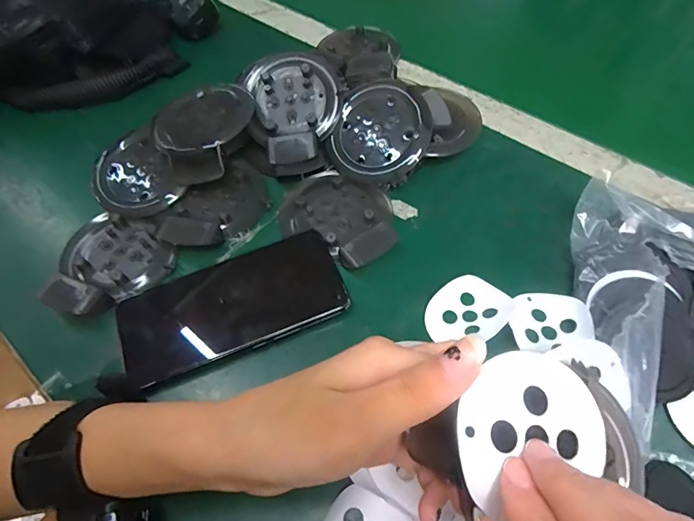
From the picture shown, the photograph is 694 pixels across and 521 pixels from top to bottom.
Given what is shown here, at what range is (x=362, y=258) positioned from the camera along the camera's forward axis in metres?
0.305

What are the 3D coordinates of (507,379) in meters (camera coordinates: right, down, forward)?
(0.059, 0.043, 0.156)

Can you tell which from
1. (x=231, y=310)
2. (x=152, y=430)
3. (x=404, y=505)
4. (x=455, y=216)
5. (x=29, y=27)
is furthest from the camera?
(x=29, y=27)

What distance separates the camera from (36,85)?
42.4 centimetres

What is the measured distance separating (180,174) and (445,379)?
0.933 feet

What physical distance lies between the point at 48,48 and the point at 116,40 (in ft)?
0.199

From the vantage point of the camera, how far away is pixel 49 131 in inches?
17.40

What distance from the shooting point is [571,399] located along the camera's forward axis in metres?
0.160

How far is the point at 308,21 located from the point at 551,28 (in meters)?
0.492

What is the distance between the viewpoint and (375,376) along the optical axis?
0.534 feet

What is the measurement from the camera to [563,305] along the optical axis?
29.2cm

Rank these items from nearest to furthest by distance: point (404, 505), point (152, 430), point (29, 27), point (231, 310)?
1. point (152, 430)
2. point (404, 505)
3. point (231, 310)
4. point (29, 27)

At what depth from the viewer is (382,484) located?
0.752ft

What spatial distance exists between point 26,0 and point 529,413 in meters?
0.546

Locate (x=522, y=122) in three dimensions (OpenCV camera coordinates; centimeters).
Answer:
(16.2, -12.8, 39.5)

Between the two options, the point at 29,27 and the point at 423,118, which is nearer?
the point at 423,118

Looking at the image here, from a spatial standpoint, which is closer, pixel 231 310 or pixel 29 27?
pixel 231 310

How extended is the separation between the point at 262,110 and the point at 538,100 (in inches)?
27.20

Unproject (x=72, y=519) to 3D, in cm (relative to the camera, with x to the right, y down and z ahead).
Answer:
(-13.6, 12.8, 21.1)

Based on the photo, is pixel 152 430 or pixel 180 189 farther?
pixel 180 189

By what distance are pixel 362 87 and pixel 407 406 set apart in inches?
11.68

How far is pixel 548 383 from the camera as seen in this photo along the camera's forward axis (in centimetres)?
15.9

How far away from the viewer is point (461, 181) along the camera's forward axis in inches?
14.05
